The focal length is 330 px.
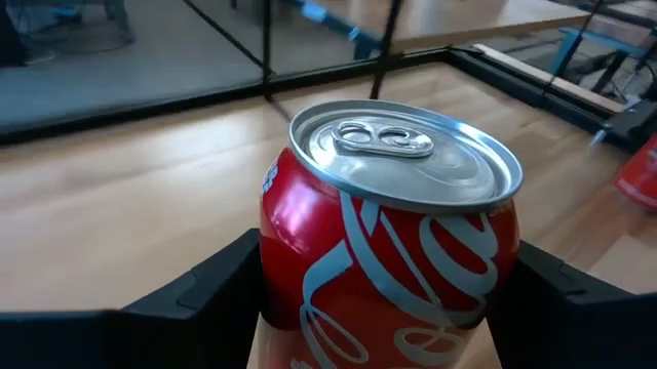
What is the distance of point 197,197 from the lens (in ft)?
1.010

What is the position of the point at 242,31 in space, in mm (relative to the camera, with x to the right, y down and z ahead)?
(-797, -1409, 2978)

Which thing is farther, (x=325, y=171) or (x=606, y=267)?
(x=606, y=267)

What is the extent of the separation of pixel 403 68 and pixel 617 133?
35.0 cm

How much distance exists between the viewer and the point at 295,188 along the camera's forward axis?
75 mm

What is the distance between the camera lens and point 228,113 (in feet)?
1.379

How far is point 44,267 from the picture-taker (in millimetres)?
237

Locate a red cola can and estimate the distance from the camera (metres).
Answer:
[395,236], 0.065 metres

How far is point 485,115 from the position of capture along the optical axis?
0.523 metres

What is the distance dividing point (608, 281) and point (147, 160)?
45.8cm

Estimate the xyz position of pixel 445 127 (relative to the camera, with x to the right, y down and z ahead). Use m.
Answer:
(0.033, -0.017, 0.096)

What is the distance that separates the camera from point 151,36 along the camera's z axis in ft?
8.058

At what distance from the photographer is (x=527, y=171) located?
1.386 ft

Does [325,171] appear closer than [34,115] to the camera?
Yes

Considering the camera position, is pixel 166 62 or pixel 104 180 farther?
pixel 166 62

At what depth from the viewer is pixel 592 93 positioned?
0.642m

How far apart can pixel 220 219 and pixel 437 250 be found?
0.257 m

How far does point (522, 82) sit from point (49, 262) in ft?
2.305
